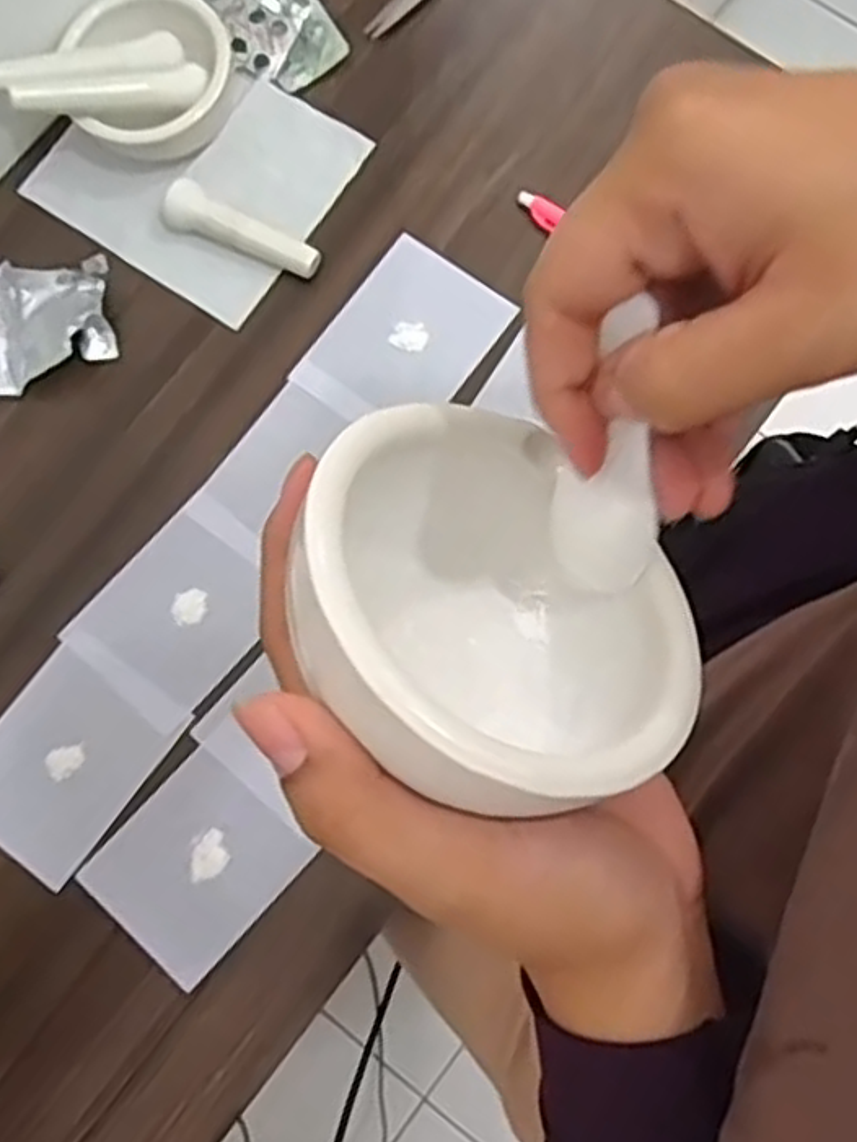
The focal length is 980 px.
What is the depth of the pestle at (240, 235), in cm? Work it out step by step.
Edges: (164, 194), (312, 277)
True size ~ 9.7 cm
Apparent size = sqrt((312 - 164)**2 + (277 - 194)**2) = 170 px
Depth = focal length * true size / apparent size = 980 * 9.7 / 170 = 55.9 cm
